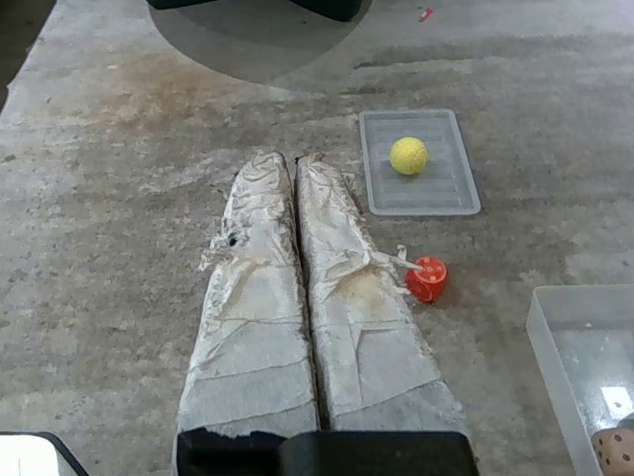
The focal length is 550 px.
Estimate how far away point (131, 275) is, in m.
0.896
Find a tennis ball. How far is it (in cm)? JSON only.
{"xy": [407, 156], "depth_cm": 94.1}
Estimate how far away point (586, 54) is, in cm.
117.8
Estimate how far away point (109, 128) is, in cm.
115.4
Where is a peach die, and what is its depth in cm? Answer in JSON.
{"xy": [625, 455], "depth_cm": 60.7}
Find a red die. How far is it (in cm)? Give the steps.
Location: (429, 280)
Edges: (413, 296), (440, 261)
Size in pixels = sqrt((440 - 413)^2 + (296 - 261)^2) = 44 px
Physical size ≈ 6.5 cm
Depth = focal length * physical size / size in pixels = 550 * 6.5 / 44 = 81.2 cm
